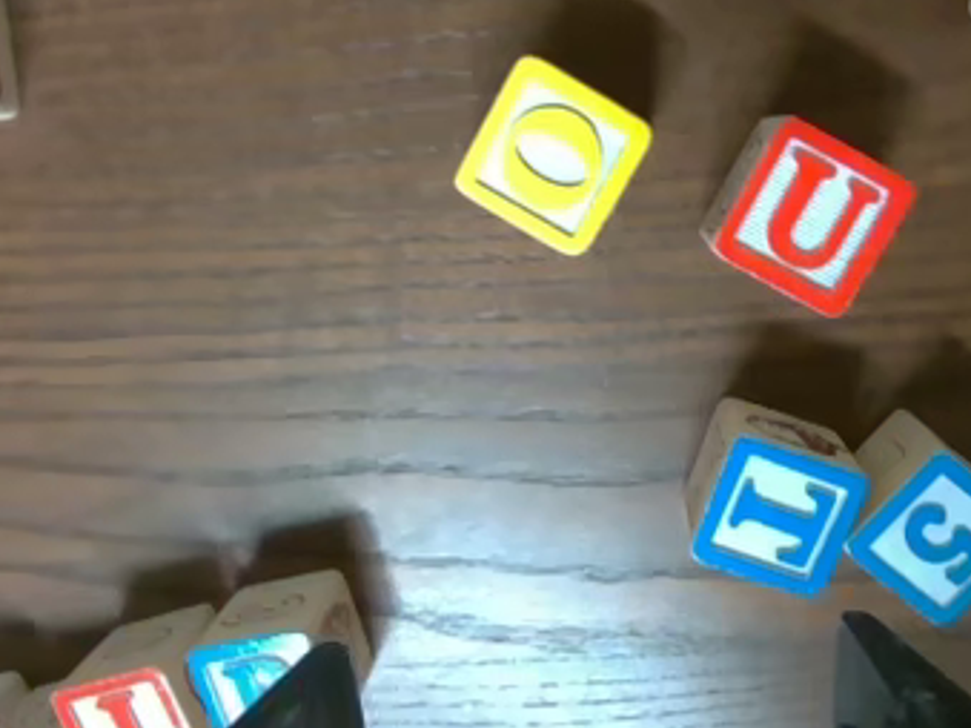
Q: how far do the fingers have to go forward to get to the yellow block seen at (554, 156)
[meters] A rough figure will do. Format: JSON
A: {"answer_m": 0.11}
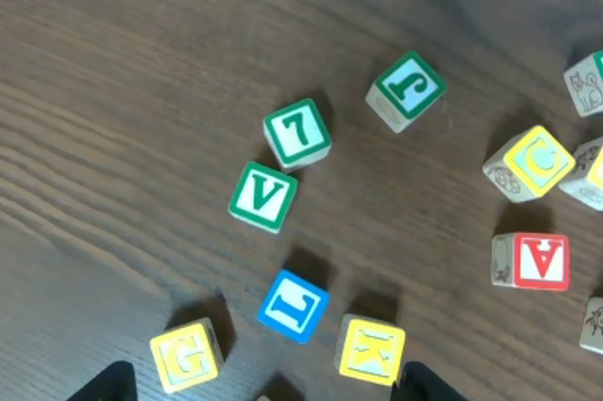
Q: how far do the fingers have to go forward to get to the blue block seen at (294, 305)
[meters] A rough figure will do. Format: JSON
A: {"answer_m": 0.15}
